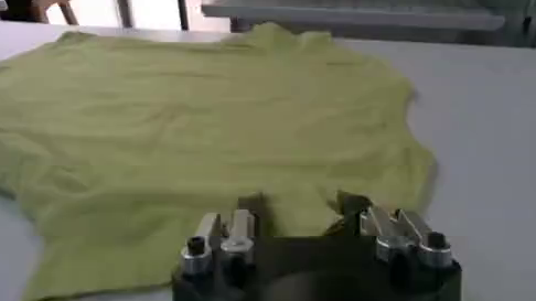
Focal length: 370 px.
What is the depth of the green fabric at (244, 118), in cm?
34.7
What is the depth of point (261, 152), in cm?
28.9
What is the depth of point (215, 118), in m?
0.339
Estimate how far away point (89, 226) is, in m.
0.210
